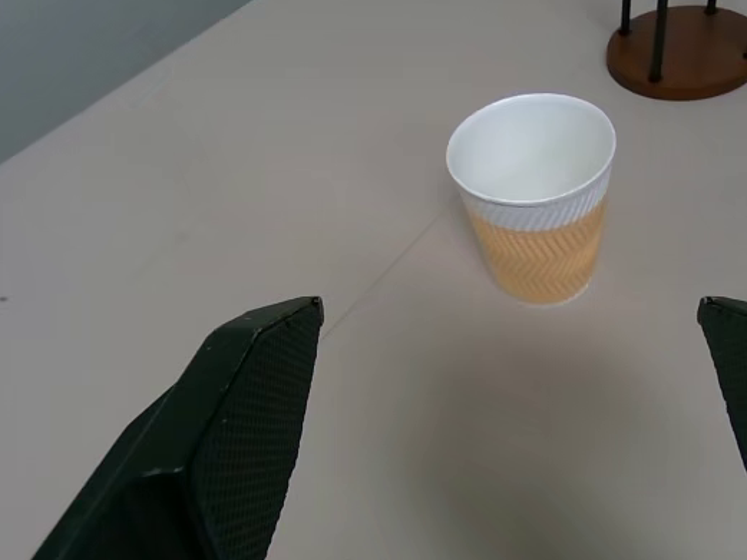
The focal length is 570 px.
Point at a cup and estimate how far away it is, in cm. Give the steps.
Pixel: (529, 156)
Opposite edges: (509, 292), (539, 94)
Apparent size = sqrt((539 - 509)^2 + (292 - 94)^2) = 200 px
Physical size: about 9.7 cm
Depth = focal length * physical size / apparent size = 570 * 9.7 / 200 = 27.6 cm
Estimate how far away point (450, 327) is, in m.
0.30
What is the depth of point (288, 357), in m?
0.09
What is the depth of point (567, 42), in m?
0.44
